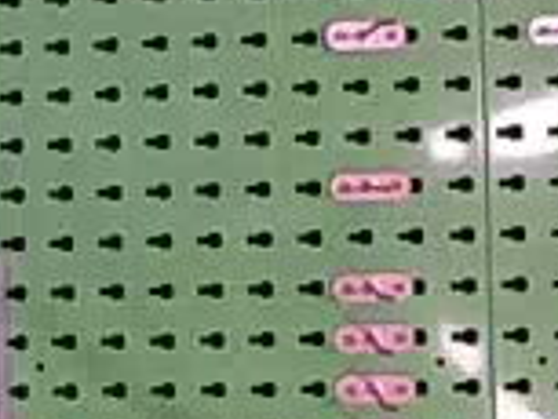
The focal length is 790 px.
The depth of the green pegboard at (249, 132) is 77.9 centimetres.
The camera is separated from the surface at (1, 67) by 77.2 centimetres.
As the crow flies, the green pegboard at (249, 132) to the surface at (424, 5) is 21.4 centimetres.
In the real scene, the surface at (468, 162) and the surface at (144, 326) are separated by 35.9 centimetres, point to point.
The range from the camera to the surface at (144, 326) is 78.7 centimetres.
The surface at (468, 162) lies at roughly 78.7 centimetres from the camera.
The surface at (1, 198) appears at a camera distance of 78.0 centimetres.
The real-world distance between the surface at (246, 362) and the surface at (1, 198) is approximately 29.6 centimetres.
